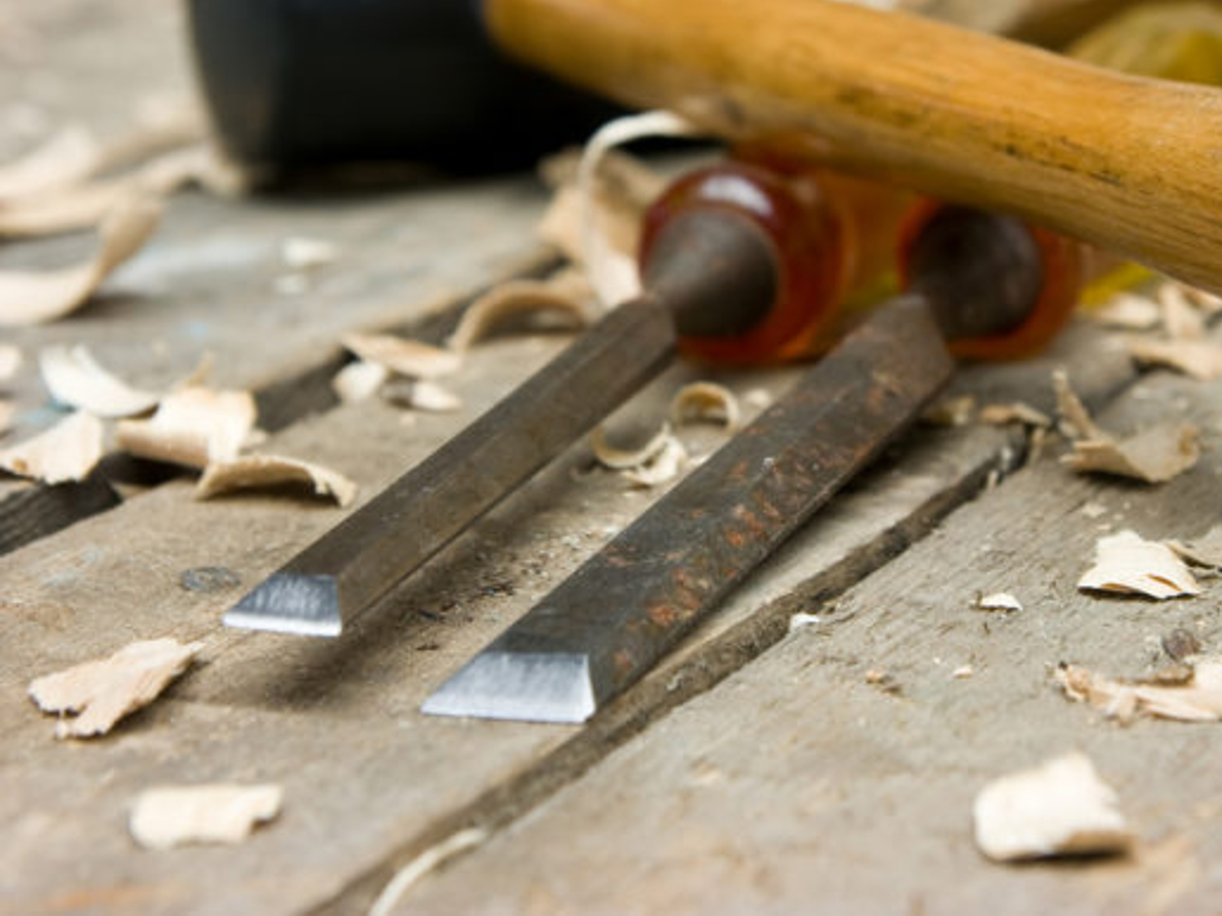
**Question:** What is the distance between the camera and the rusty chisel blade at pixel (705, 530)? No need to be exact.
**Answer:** 0.40 m

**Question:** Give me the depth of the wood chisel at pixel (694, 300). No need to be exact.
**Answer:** 0.47 m

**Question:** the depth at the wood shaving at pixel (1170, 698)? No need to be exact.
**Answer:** 0.37 m

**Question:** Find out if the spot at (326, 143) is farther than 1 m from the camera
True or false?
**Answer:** false

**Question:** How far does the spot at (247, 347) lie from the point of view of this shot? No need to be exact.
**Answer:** 0.51 m

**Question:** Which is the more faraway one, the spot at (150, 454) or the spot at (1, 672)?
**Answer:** the spot at (150, 454)

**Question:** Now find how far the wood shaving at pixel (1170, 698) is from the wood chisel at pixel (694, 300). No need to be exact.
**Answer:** 0.13 m

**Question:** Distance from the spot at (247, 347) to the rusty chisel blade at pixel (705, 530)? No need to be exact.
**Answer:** 0.15 m

